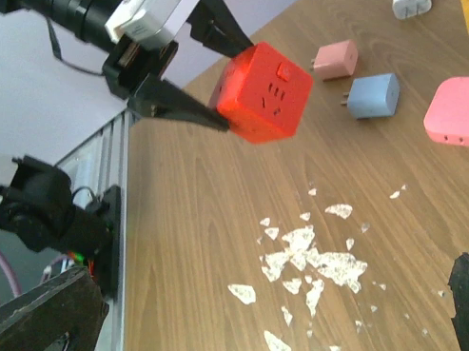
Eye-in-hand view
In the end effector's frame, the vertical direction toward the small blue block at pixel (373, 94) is down.
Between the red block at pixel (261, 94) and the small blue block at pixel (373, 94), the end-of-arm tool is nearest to the red block.
